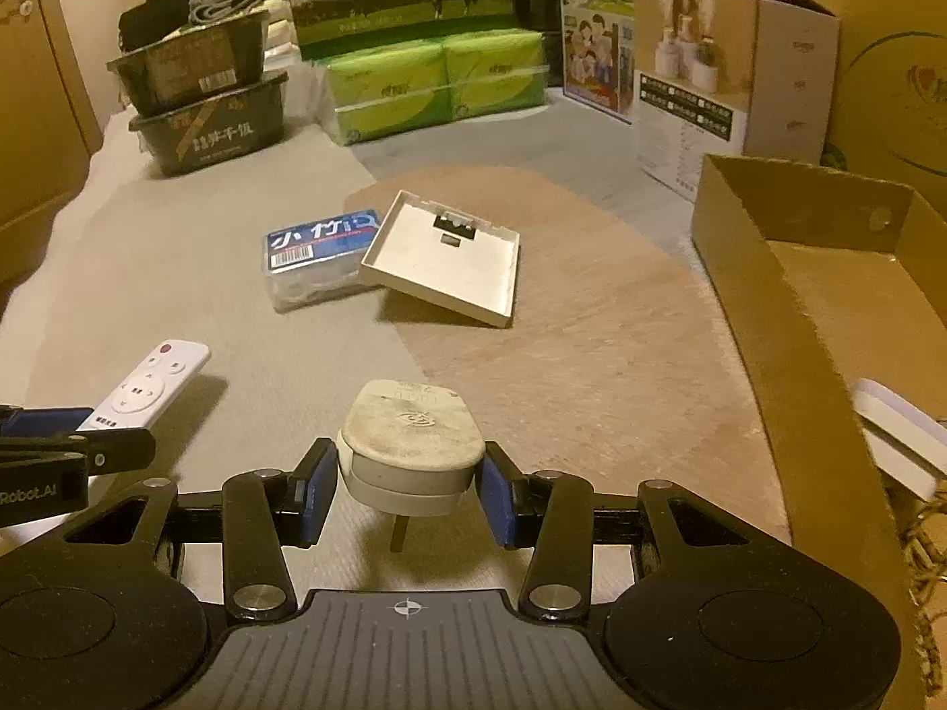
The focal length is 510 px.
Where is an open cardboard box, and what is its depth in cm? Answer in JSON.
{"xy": [813, 296], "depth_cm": 25.1}
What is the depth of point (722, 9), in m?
0.241
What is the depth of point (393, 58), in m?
0.478
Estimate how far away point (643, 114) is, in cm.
37.6
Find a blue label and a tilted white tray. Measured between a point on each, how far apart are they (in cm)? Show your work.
Blue label: at (329, 237), depth ≈ 31.1 cm
Tilted white tray: at (445, 263), depth ≈ 29.6 cm
Difference in the image plane ≈ 7.4 cm
Depth difference = 31.1 - 29.6 = 1.5 cm
Distance = √(difference in the image plane² + depth difference²) = √(7.4² + 1.5²) = 7.6 cm
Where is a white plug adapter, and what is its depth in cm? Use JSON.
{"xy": [412, 445], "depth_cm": 12.7}
